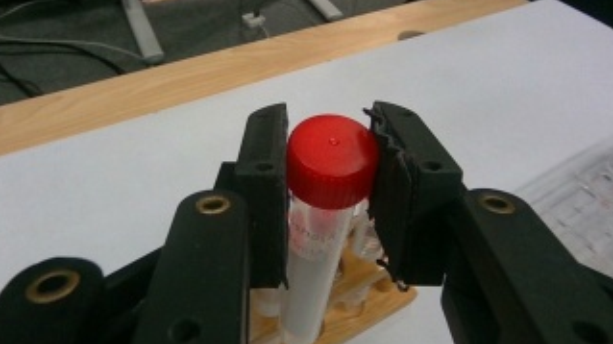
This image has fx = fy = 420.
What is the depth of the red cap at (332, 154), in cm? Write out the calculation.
True size ≈ 2.0 cm
Opposite edges: (332, 116), (332, 208)
Size in pixels = 208 − 116 = 92 px
Depth = focal length × true size ÷ size in pixels = 420 × 2.0 ÷ 92 = 9.1 cm
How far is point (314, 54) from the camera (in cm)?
52.4
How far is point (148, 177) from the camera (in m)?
0.35
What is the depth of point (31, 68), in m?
1.43
